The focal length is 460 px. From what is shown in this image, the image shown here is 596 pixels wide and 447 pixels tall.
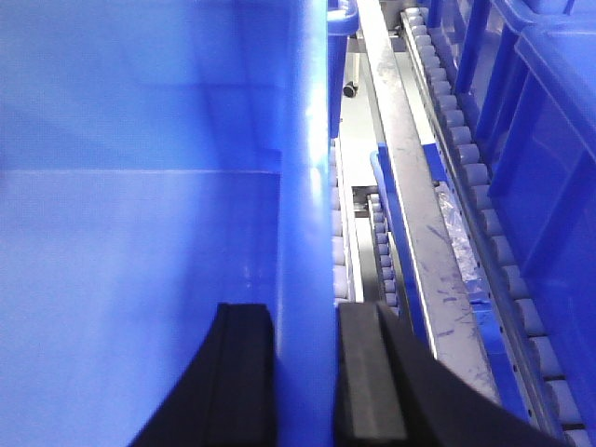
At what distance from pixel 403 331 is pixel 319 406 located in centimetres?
2.3

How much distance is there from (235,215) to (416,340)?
0.24 metres

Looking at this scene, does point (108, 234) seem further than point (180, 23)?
Yes

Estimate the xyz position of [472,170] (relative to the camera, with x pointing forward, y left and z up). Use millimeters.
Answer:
(512, -195, 43)

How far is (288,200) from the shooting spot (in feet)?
0.46

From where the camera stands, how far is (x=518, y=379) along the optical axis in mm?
374

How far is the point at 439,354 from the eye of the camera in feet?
1.10

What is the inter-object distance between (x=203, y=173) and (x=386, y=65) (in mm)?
371

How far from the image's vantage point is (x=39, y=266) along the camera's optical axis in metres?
0.30

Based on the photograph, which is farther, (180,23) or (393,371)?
(180,23)

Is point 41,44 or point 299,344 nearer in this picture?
point 299,344

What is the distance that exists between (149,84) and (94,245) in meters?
0.12

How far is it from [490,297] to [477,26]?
297 millimetres

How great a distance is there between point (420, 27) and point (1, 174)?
2.180 ft

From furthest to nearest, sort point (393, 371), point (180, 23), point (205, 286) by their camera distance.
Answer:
point (205, 286), point (180, 23), point (393, 371)

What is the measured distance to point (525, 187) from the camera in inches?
15.64

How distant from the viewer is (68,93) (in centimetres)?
27.5

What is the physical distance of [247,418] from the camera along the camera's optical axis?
0.245 ft

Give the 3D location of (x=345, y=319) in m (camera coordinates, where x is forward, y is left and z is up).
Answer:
(0.102, -0.011, -0.025)

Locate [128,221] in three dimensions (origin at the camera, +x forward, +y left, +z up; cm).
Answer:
(32.2, 11.8, -0.9)

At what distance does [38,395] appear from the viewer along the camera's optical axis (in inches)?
10.36

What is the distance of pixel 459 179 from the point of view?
0.52 meters

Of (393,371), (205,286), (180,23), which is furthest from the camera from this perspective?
(205,286)
